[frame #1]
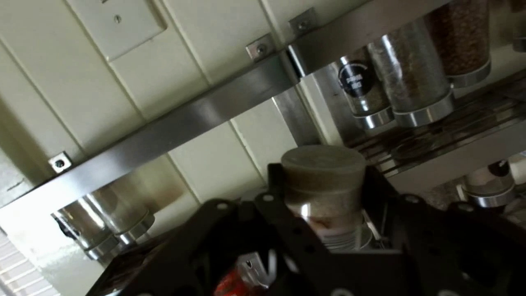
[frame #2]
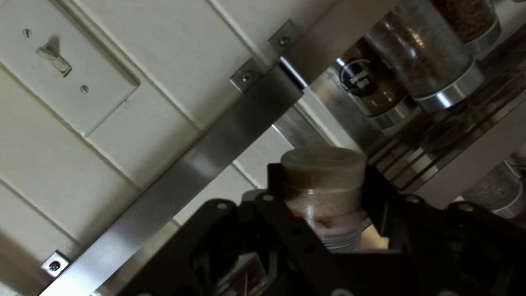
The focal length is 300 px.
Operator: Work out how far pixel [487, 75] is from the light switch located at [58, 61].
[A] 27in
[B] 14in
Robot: B
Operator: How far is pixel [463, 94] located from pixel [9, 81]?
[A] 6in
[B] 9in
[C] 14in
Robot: C
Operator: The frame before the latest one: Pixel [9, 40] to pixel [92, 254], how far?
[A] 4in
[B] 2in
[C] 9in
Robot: C
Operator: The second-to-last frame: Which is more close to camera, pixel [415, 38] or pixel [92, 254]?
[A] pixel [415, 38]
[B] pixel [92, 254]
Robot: A
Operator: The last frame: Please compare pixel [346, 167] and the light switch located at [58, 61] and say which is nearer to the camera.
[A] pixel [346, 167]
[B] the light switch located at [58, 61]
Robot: A
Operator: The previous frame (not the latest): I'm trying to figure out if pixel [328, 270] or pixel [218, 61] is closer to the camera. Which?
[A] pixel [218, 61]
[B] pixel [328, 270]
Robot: B
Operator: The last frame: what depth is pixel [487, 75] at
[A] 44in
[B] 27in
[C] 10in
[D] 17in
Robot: C
